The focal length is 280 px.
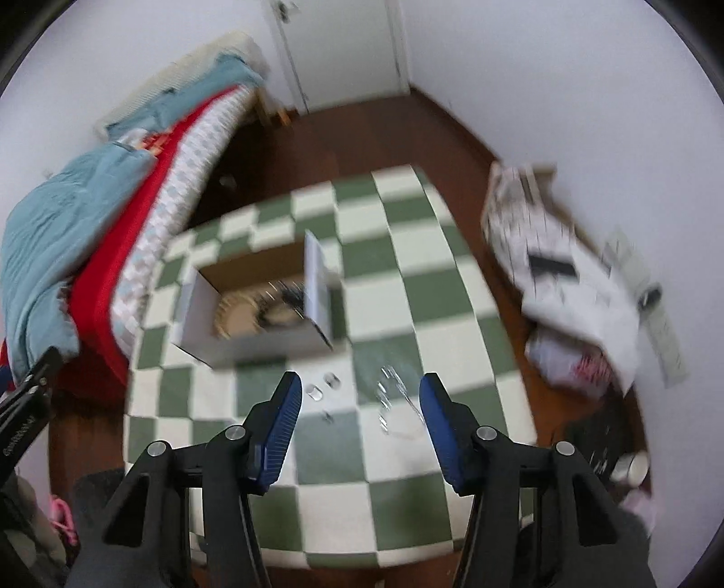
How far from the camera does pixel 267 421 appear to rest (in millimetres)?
82

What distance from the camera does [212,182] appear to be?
145.0cm

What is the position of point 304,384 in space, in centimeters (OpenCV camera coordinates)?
(-6.2, 8.6, 29.8)

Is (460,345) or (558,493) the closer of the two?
(558,493)

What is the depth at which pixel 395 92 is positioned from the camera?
1753mm

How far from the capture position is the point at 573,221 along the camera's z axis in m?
0.643

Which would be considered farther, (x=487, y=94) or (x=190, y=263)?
(x=487, y=94)

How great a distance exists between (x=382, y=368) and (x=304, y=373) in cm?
8.7

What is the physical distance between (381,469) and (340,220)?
346 millimetres

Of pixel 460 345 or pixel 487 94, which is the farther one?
pixel 487 94

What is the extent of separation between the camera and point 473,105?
3.334ft

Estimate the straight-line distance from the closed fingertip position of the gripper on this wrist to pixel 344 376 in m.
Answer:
0.171

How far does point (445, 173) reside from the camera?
1.124 m

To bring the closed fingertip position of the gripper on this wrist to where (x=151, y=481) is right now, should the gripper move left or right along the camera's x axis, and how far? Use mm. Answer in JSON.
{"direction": "left", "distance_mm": 58}

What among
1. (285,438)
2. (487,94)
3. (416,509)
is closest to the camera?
(285,438)

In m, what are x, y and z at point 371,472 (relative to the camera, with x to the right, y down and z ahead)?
(0.011, 0.162, 0.240)

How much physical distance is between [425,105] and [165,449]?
2.183 m

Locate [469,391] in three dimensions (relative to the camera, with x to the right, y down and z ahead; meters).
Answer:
(0.114, 0.087, 0.265)

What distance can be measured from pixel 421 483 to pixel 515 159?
1.172 meters

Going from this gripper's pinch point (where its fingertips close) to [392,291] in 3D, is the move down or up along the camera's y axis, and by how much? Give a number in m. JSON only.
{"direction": "up", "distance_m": 0.055}

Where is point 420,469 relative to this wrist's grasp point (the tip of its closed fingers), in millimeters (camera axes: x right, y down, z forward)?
(57, 121, 105)

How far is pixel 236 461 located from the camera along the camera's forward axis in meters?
0.065

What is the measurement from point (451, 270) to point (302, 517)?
33.6cm

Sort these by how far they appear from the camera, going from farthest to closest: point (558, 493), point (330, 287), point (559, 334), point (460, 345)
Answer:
point (559, 334) → point (330, 287) → point (460, 345) → point (558, 493)

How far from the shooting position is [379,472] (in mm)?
239

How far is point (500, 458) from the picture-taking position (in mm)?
62

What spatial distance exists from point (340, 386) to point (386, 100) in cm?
219.1
